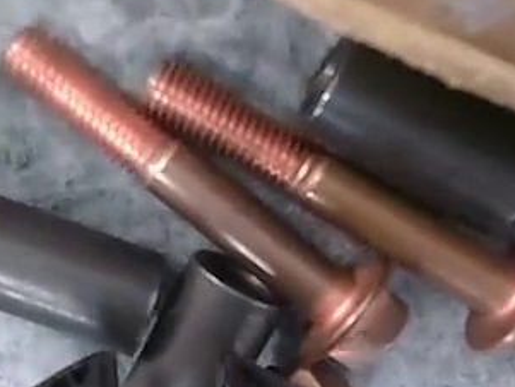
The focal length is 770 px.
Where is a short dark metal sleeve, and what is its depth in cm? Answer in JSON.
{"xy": [16, 259], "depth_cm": 12.7}
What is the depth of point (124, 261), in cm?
12.9
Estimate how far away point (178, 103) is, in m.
0.124
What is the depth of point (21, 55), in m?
0.124
